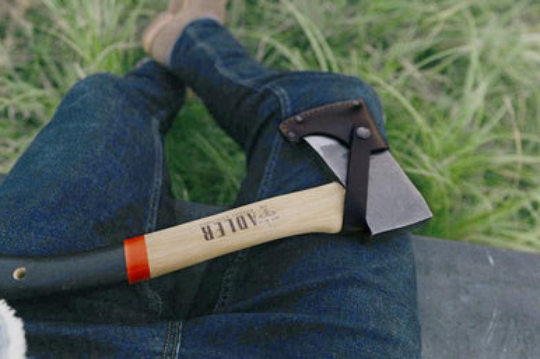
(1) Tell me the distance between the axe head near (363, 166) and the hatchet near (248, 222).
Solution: 0.118 metres
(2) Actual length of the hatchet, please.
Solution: 0.353 metres
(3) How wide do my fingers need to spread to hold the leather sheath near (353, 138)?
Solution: 0.085 metres
